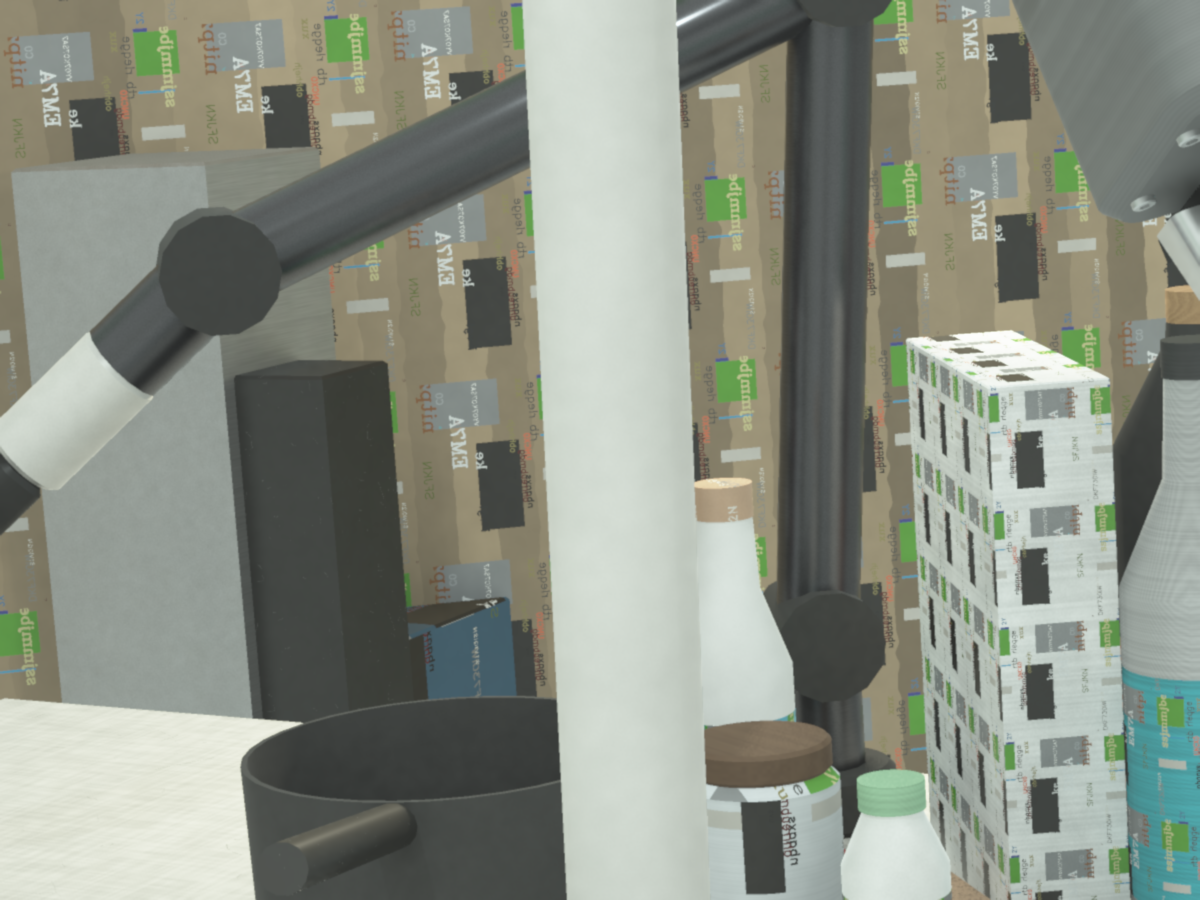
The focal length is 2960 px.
What's the z-distance of the box at pixel (1019, 616) from the camera?
1.37 meters
What's the z-distance of the jar at pixel (773, 812) from the camera?
1.35 meters
What's the z-distance of the bottle at pixel (894, 843) from the camera?
1.29 meters
What's the z-distance of point (630, 208) from the camera?
0.97 meters
What's the z-distance of point (208, 554) from the camera?
3.42 meters
What's the z-distance of point (971, 429) from the camera?
1.39 meters
